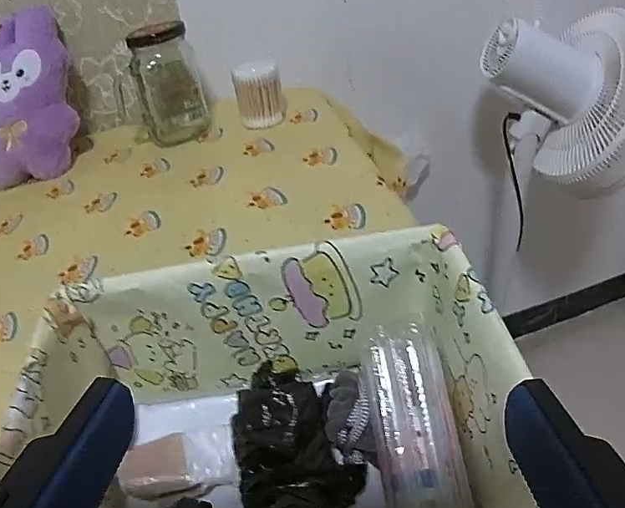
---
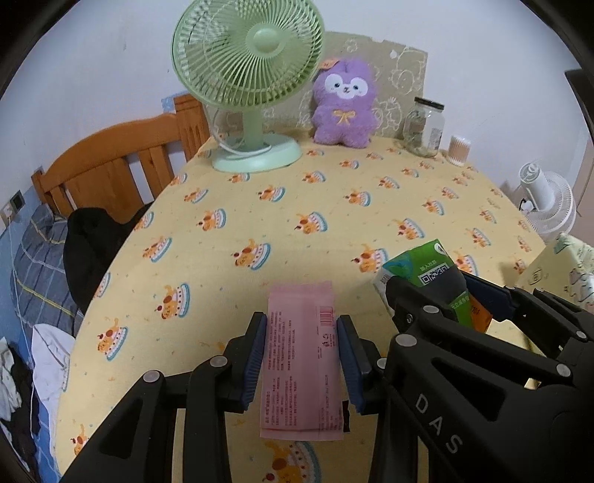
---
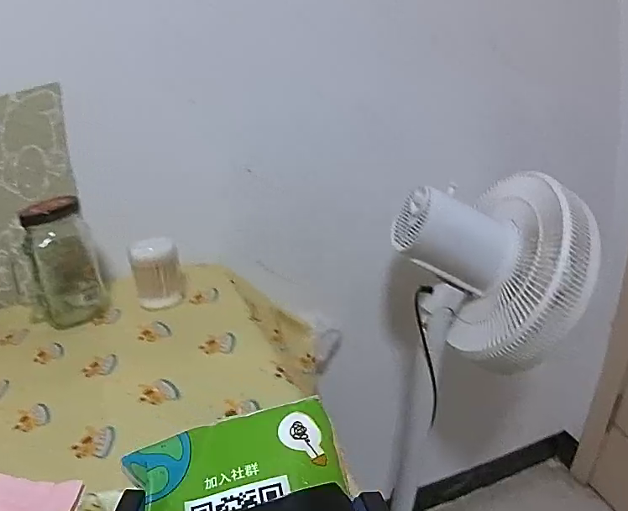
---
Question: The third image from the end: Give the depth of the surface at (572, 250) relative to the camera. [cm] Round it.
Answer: 107 cm

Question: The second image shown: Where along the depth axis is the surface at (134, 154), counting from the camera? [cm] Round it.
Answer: 50 cm

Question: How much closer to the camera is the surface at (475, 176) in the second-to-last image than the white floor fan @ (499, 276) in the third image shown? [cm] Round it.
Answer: 25 cm

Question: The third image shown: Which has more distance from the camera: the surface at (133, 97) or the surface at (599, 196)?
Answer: the surface at (599, 196)

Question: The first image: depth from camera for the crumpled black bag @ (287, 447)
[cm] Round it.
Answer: 20 cm

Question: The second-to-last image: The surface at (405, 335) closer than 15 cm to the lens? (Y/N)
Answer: Y

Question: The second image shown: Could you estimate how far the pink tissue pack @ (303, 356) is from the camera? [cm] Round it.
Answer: 11 cm

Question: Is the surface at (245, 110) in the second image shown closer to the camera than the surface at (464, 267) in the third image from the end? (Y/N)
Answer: N

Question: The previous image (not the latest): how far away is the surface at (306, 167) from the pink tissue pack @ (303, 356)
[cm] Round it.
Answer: 32 cm

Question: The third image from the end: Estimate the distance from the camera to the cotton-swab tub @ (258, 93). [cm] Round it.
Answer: 58 cm

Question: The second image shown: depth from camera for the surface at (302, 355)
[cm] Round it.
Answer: 11 cm

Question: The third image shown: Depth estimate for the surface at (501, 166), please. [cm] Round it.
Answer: 85 cm

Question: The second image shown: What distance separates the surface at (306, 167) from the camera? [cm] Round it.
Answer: 36 cm

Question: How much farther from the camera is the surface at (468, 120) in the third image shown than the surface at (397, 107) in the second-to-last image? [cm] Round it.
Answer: 34 cm

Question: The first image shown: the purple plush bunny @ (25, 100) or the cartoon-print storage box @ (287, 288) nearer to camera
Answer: the cartoon-print storage box

